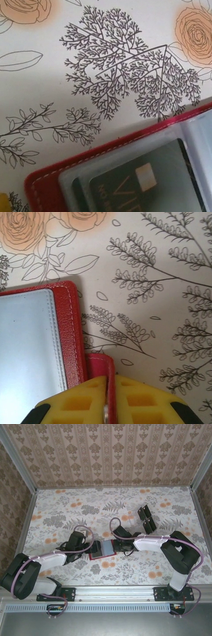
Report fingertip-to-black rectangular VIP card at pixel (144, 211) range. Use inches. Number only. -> 0.9
